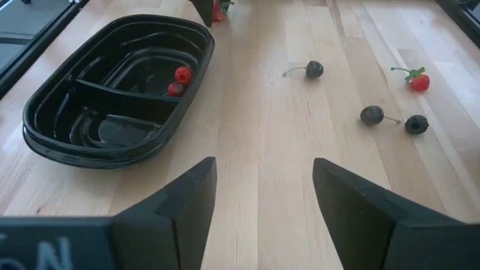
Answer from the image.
Question: Does the dark berry at pixel (417,122) lie left or right of the jaws?
Answer: Right for the dark berry at pixel (417,122).

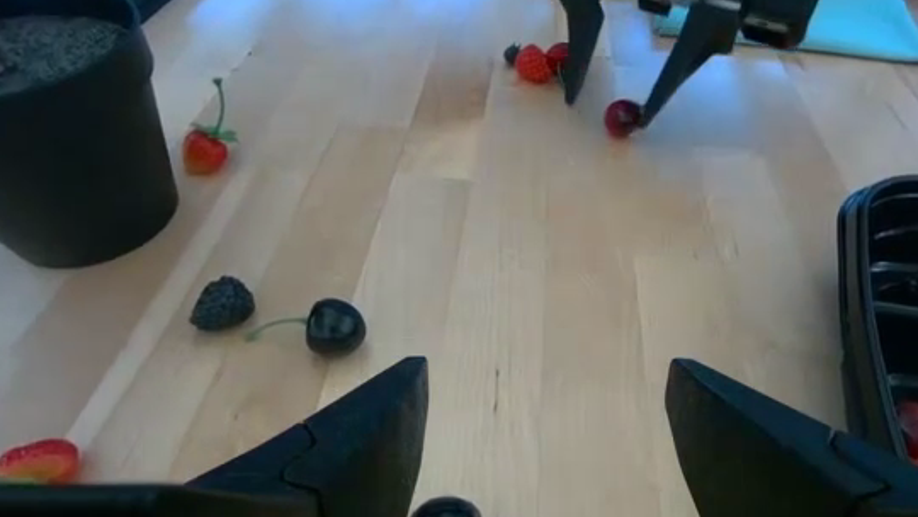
Question: Does the small strawberry at pixel (41,461) lie left or right of the jaws?
Answer: Left for the small strawberry at pixel (41,461).

